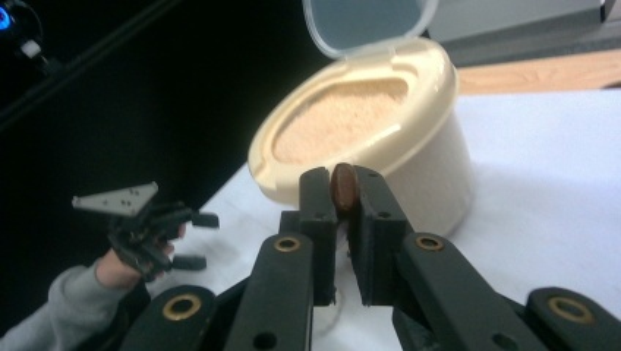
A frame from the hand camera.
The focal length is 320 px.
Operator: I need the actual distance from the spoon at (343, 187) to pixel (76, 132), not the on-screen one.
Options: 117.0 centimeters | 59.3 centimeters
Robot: 117.0 centimeters
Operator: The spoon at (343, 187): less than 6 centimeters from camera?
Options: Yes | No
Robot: No
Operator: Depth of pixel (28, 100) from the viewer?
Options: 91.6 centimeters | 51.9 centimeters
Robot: 91.6 centimeters
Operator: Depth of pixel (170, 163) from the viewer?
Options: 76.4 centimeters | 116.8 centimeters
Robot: 116.8 centimeters
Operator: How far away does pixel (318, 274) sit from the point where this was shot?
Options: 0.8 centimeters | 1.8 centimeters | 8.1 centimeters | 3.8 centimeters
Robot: 8.1 centimeters
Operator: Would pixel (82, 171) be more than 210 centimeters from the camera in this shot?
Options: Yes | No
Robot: No
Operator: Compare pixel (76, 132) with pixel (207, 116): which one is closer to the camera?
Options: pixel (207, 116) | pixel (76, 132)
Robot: pixel (76, 132)
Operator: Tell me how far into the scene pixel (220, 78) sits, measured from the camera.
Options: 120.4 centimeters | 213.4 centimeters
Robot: 120.4 centimeters
